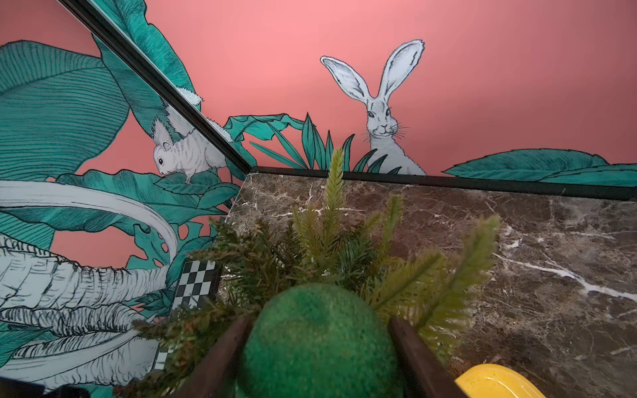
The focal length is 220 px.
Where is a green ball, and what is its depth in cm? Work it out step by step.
Location: (319, 347)
Endpoints: (247, 340), (391, 340)
Span in pixels = 391 - 247 = 144 px
Physical span ~ 4.7 cm
Depth = focal length * physical span / span in pixels = 220 * 4.7 / 144 = 7.2 cm
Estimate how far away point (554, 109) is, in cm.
32.1
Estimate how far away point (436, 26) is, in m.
0.29
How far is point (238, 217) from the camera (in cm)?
72.7
